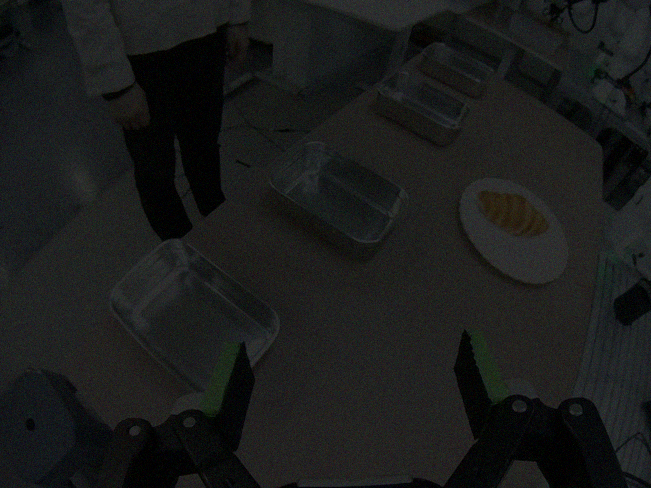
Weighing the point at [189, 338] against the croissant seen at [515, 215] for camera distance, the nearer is the point at [189, 338].
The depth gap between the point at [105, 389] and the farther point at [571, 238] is 24.3 cm.
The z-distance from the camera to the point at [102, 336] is 39.8 cm.
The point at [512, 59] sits 178.0 cm from the camera.
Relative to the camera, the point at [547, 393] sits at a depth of 43.2 cm.
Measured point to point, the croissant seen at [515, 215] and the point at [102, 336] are 64.3 cm apart.
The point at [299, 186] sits 57.5 cm from the camera.
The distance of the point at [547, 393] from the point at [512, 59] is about 204.7 cm.
